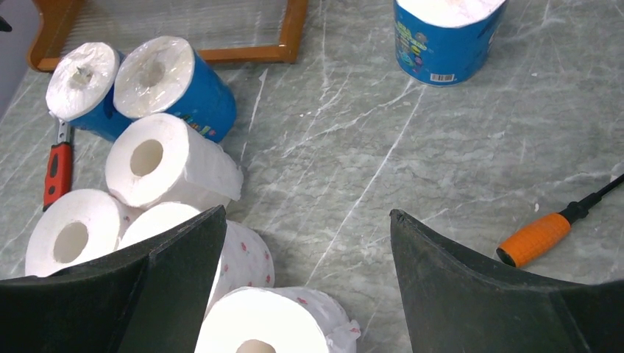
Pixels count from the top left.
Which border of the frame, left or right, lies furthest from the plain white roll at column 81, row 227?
right
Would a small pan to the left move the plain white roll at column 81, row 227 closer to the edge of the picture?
no
